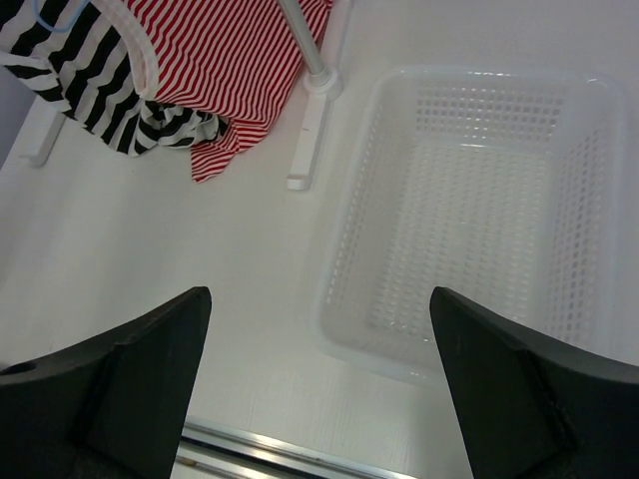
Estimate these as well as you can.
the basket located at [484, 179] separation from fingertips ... 16.4 inches
